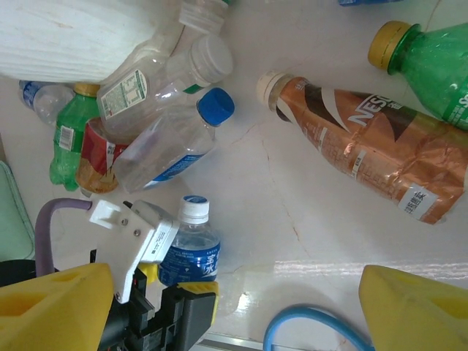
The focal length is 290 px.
Operator: How much reach is still needed along the approach axis to get level with the yellow cap, in millimeters? A rough figure will do.
Robot: 131 mm
Operator: What's the lateral misalignment of the brown Nescafe bottle relative to the jaws, in millimeters? A rough figure will do.
Robot: 78 mm right
Operator: How far is it, along the gripper's heading, from the fingertips to the brown Nescafe bottle, in millimeters? A rough figure will do.
Robot: 93 mm
Operator: Looking at the gripper, is the yellow cap off to its left or its right?
Robot: right
Operator: In the wrist image, what vertical offset does the brown Nescafe bottle have from the end effector's pointing axis, in millimeters? A rough figure will do.
Robot: 6 mm up
Operator: As viewed from the wrist camera, by how much is the yellow cap above or below the gripper's line, in millimeters? A rough figure will do.
Robot: 64 mm up
